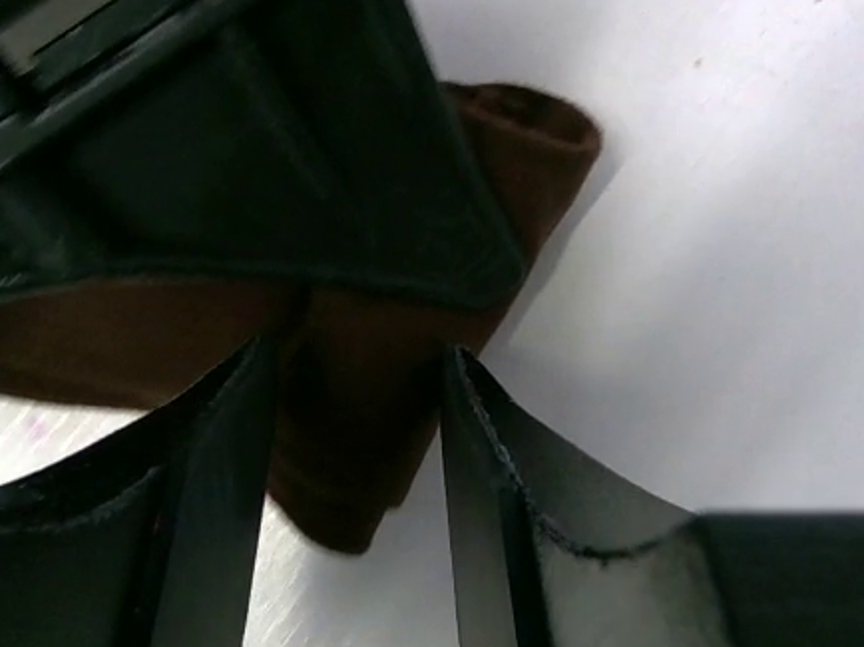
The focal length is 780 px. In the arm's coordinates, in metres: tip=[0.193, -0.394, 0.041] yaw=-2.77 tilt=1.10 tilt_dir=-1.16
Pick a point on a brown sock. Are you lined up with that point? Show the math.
Brown sock: pixel (102, 343)
Going straight down, the gripper lands at: (366, 366)
Offset right in the image ≈ -0.062 m
Offset up in the image ≈ 0.006 m
Image right, in the arm's axes = (cos(yaw), sin(yaw)) = (cos(-2.77), sin(-2.77)) = (-0.932, -0.363)
Image up, in the arm's axes = (-sin(yaw), cos(yaw)) = (0.363, -0.932)
Move = offset right × image right + offset up × image up = -0.062 × (-0.932, -0.363) + 0.006 × (0.363, -0.932) = (0.060, 0.017) m
New position = tip + move = (0.193, -0.394) + (0.060, 0.017) = (0.253, -0.377) m
Distance to move = √(0.060² + 0.017²) = 0.062 m
Lined up (within 0.02 m)? 0.062 ≥ 0.02, so no
